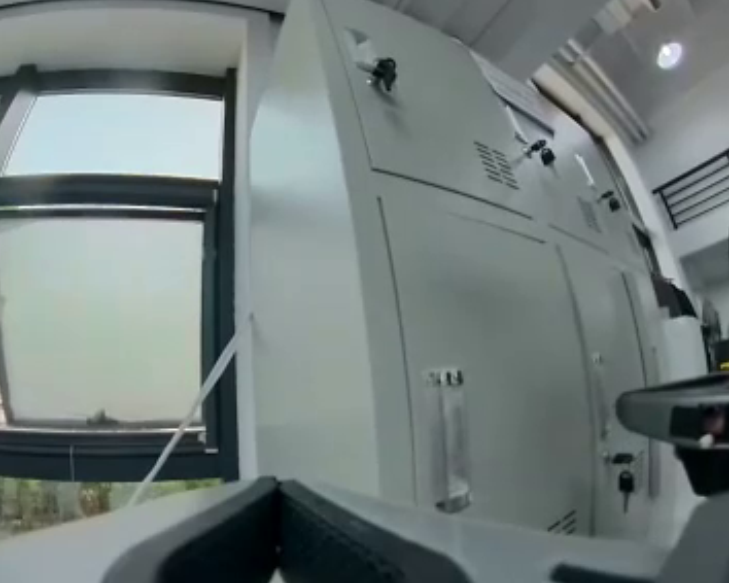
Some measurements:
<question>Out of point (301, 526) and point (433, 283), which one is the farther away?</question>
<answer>point (433, 283)</answer>
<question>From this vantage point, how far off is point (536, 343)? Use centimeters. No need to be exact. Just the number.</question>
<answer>32</answer>
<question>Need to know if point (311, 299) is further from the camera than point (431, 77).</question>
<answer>no</answer>
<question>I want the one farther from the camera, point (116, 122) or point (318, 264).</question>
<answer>point (116, 122)</answer>
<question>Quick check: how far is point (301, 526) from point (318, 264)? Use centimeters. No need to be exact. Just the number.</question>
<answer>24</answer>
